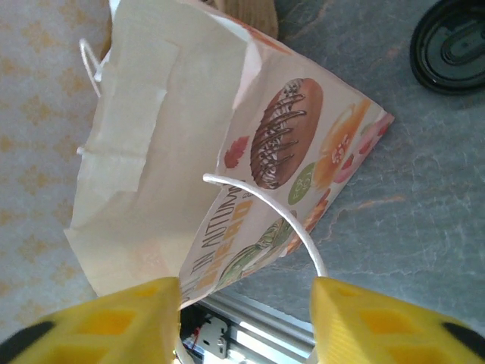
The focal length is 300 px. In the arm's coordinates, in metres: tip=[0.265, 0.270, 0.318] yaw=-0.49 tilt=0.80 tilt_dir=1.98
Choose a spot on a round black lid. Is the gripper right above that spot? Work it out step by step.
Round black lid: at (450, 44)
Where the gripper would land: (415, 211)
Offset right in the picture ≈ 0.036 m
Offset up in the picture ≈ 0.163 m
Picture right, in the arm's axes = (cos(yaw), sin(yaw)) = (cos(-0.49), sin(-0.49)) = (0.882, -0.471)
Picture up, in the arm's axes = (-sin(yaw), cos(yaw)) = (0.471, 0.882)
Move = offset right * picture right + offset up * picture up = 0.036 * (0.882, -0.471) + 0.163 * (0.471, 0.882) = (0.109, 0.127) m
Target = tip + move = (0.265, 0.270) + (0.109, 0.127) = (0.374, 0.397) m
Length of the move = sqrt(0.109^2 + 0.127^2) = 0.167 m
Lined up (within 0.02 m)? 0.167 >= 0.02, so no
